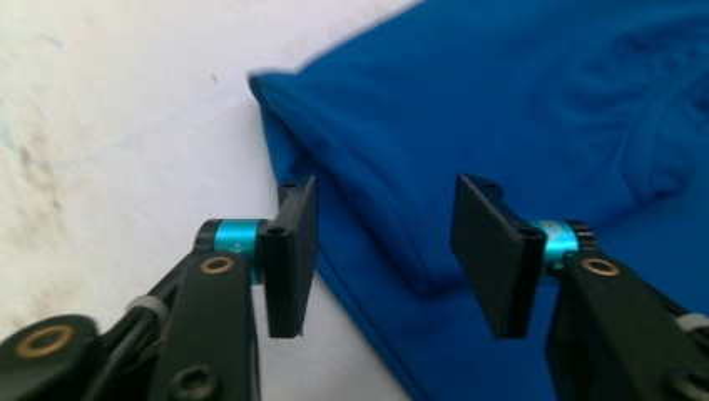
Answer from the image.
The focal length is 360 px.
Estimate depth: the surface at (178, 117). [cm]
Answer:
I'd say 16.8 cm.
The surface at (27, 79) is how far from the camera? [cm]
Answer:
Its depth is about 18.2 cm.
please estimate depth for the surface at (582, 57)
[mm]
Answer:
About 181 mm from the camera.
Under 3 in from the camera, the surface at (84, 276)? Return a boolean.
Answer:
False
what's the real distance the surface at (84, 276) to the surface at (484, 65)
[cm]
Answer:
~19.3 cm
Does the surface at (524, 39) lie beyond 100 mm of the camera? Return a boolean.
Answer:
True
